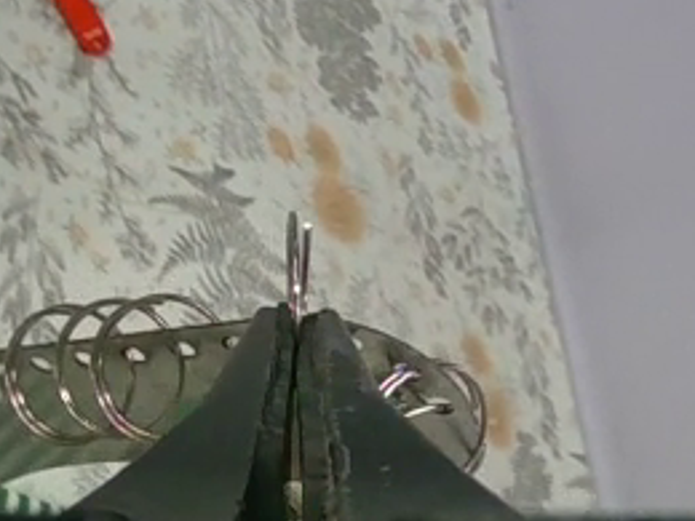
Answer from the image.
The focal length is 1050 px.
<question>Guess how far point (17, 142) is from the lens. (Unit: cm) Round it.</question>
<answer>48 centimeters.</answer>
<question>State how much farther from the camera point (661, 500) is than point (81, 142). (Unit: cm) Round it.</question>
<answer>24 centimeters.</answer>
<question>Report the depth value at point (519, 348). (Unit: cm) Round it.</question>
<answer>75 centimeters.</answer>
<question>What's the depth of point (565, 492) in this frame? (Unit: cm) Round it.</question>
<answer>73 centimeters.</answer>
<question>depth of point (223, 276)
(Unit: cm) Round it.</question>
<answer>55 centimeters.</answer>
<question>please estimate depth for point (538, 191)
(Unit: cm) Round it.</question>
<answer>86 centimeters.</answer>
